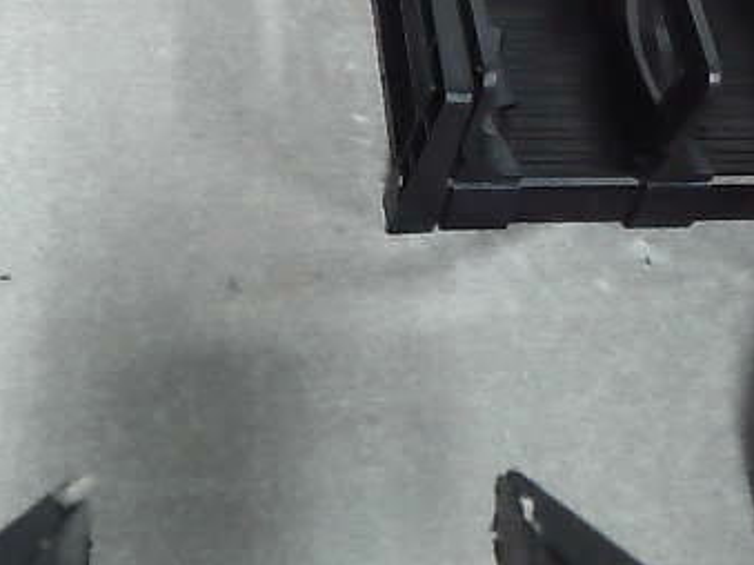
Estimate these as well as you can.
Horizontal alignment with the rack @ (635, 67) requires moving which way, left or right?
right
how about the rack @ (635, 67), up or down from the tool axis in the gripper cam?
up
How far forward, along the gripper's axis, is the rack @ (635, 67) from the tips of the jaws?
about 25.9 cm
